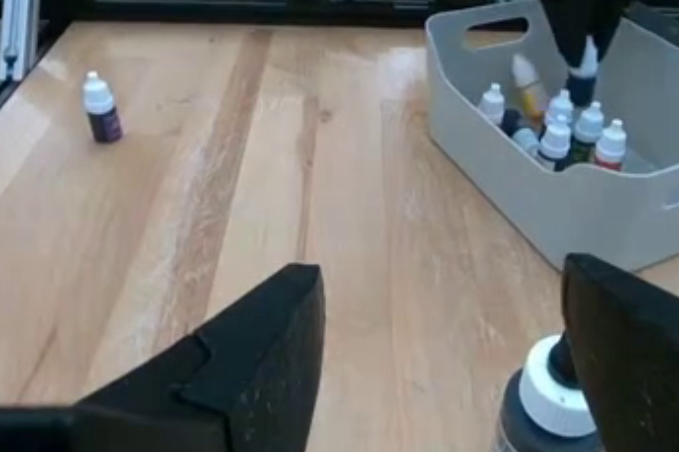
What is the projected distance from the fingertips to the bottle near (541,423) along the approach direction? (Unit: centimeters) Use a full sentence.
Along the tool axis, the bottle near (541,423) sits beyond the tool tip by 5.6 cm.

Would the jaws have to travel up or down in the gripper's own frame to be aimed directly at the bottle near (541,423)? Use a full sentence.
In the tool frame, the vertical direction toward the bottle near (541,423) is down.

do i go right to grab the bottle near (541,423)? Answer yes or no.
yes

